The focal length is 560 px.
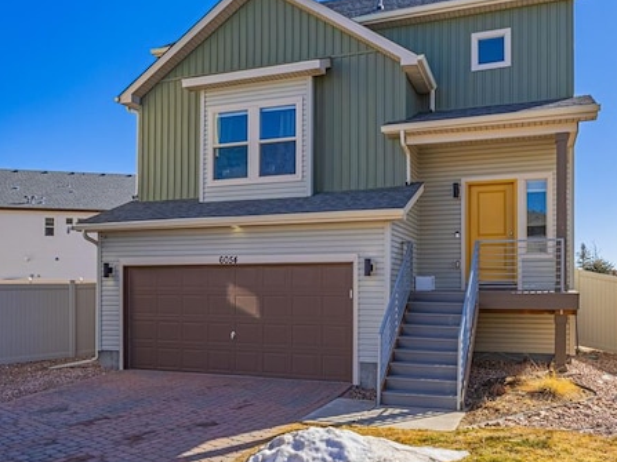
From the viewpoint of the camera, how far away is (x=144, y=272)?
1205 centimetres

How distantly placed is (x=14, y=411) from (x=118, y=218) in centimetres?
446

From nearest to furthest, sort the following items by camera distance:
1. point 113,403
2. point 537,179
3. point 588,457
1. point 588,457
2. point 113,403
3. point 537,179

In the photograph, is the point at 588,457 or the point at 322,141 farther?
the point at 322,141

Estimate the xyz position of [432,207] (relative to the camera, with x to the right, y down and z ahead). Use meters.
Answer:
(2.63, -0.50, 11.70)

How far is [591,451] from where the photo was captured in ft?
19.1

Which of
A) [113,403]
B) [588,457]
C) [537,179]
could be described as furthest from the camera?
[537,179]

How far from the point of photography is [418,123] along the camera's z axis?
403 inches

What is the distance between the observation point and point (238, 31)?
12244 millimetres

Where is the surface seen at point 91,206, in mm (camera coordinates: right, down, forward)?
(-12003, -1401, 32198)

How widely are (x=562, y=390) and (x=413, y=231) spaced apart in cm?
420

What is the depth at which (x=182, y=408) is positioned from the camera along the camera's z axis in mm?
8432

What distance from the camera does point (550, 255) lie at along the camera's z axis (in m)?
10.7

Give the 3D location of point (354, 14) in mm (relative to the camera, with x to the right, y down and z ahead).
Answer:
(1101, -5227, 13395)

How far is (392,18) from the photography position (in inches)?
503

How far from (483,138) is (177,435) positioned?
7.24 m

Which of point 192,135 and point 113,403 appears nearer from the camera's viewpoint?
point 113,403

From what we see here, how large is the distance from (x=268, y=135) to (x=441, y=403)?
20.9ft

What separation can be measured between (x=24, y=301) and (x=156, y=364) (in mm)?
3767

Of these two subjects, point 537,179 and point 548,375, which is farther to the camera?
point 537,179

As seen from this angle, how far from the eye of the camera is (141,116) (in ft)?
43.3

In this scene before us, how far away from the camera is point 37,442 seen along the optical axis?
7.00 m

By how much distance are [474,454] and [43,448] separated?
4.85 meters
